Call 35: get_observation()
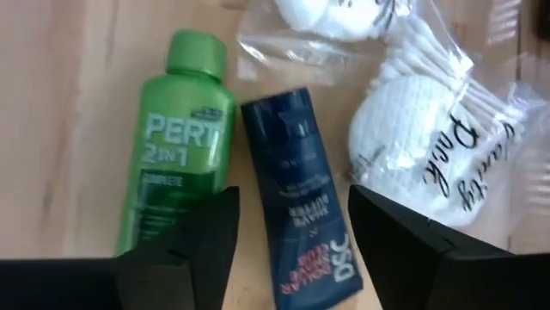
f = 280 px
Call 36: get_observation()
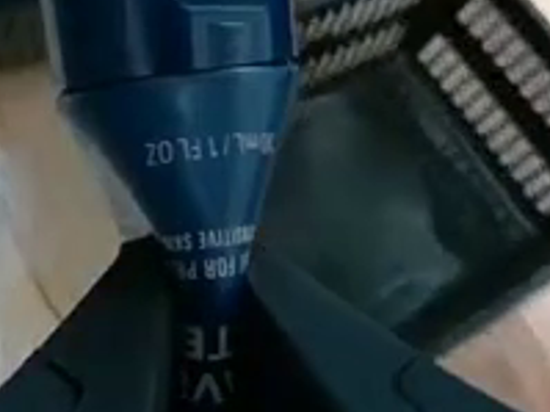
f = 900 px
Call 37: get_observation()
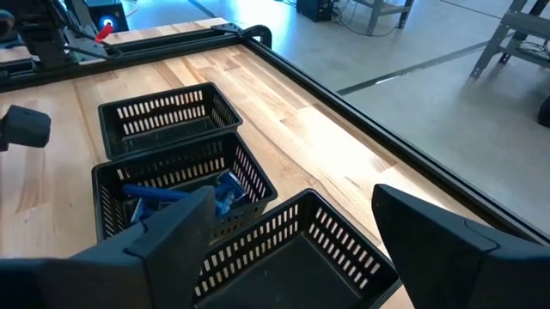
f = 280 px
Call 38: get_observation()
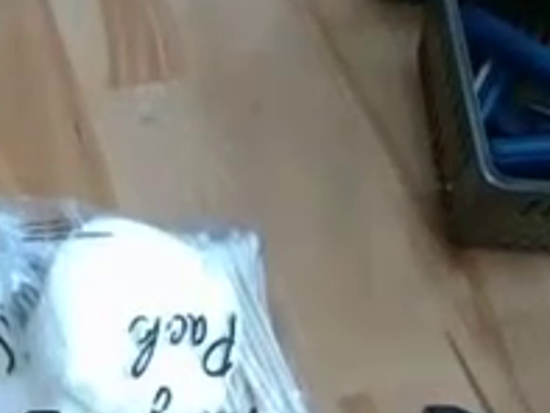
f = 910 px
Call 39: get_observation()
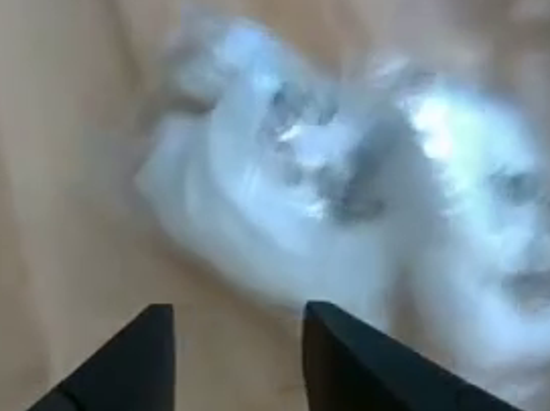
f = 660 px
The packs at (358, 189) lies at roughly 170 mm from the camera.
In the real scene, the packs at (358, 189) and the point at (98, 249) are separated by 69 mm, point to point.
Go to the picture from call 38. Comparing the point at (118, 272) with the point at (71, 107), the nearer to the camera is the point at (118, 272).
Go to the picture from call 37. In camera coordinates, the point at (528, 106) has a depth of 2173 mm.
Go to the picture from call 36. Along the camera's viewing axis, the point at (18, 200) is 276 mm out.
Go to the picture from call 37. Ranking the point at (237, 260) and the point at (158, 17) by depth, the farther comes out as the point at (158, 17).
